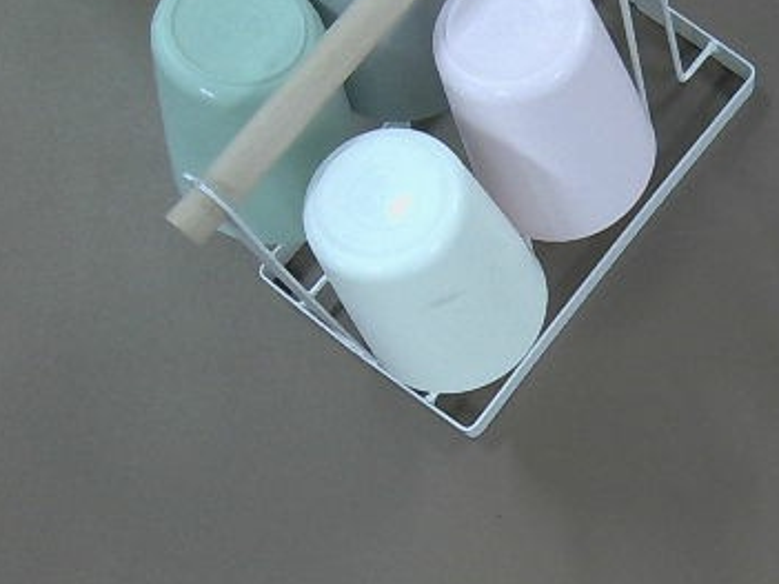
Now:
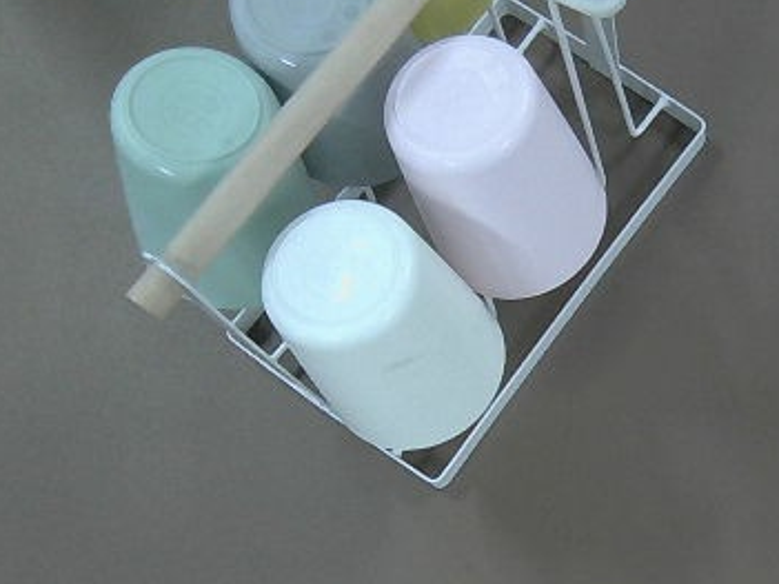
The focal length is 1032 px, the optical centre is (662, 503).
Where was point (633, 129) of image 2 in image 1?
[681, 74]
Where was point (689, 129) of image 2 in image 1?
[737, 77]
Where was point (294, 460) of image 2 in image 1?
[325, 403]
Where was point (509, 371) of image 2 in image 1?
[549, 317]
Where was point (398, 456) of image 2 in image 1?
[432, 402]
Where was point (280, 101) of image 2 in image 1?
[325, 24]
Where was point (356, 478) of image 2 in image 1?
[388, 423]
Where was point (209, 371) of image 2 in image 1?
[241, 310]
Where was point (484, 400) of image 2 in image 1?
[523, 346]
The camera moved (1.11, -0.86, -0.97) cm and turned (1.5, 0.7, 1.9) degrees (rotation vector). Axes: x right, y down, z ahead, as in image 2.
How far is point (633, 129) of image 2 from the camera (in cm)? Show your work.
Match in image 1: (681, 74)
Lens distortion: small
With the camera's turn undone = (681, 74) rotated by (-1.5, -0.7, -1.9) degrees = (655, 105)
Shift in y = 105 - 129 = -24 px
Pixels from centre = 105 - 503 = -398 px
Depth = (focal length * move down - pixels from centre * move ahead) / shift = (1032 * (-0.86) - (-398) * (-0.97)) / (-24) = (-887.52 - 386.06) / (-24) = -1273.58 / (-24) = 53.1 cm
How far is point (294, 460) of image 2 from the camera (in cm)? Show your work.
Match in image 1: (325, 403)
Lens distortion: small
With the camera's turn undone = (325, 403) rotated by (-1.5, -0.7, -1.9) degrees = (309, 441)
Shift in y = 441 - 460 = -19 px
Pixels from centre = 441 - 503 = -62 px
Depth = (focal length * move down - pixels from centre * move ahead) / shift = (1032 * (-0.86) - (-62) * (-0.97)) / (-19) = (-887.52 - 60.14) / (-19) = -947.66 / (-19) = 49.9 cm
